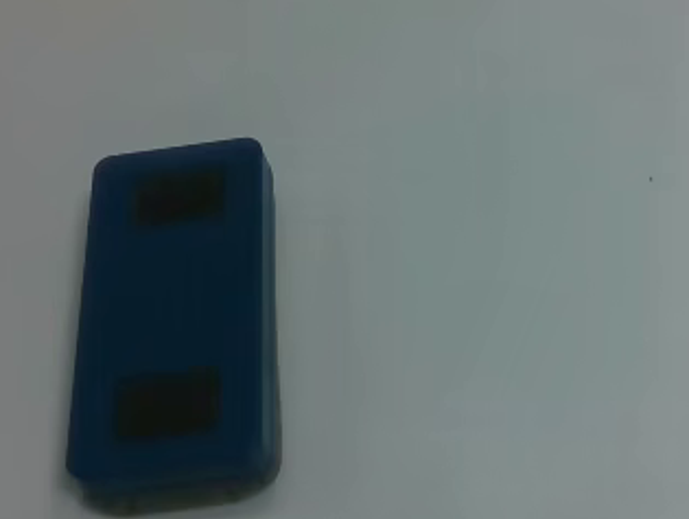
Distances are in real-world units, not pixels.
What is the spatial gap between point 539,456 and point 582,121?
0.124 metres

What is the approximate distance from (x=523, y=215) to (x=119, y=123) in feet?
0.480

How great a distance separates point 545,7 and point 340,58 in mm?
76

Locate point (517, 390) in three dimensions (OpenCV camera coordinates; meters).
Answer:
(0.050, 0.038, 0.388)

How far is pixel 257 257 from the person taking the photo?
400 mm

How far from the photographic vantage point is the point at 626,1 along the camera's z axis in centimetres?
46.8

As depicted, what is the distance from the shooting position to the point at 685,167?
42.5cm

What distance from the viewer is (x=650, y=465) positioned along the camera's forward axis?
36.8 cm

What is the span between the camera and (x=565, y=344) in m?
0.394

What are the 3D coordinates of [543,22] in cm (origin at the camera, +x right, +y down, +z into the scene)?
(7.1, -8.4, 46.9)

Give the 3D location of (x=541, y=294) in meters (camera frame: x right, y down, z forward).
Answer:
(0.060, 0.011, 0.405)

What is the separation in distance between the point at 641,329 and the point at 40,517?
18.1cm

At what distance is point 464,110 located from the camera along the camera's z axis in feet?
1.480

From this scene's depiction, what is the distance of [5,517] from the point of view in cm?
38.8

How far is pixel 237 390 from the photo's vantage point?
37.6 cm

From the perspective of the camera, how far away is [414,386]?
1.290ft

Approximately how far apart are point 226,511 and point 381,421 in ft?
0.165

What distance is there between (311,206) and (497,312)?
74 millimetres
